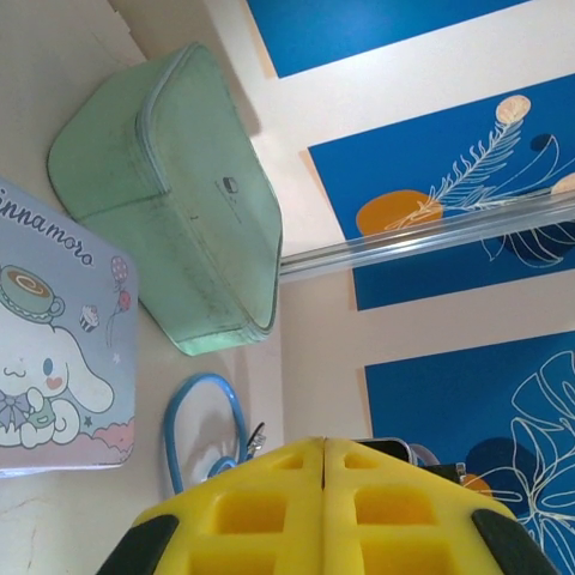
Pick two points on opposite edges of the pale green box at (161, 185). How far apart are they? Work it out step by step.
Real size: about 26.9 cm
Endpoints: (114, 76), (231, 345)
Apparent size = sqrt((231 - 114)^2 + (345 - 76)^2) = 293 px
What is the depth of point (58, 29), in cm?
39.6
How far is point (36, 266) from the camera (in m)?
0.225
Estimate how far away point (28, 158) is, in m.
0.335
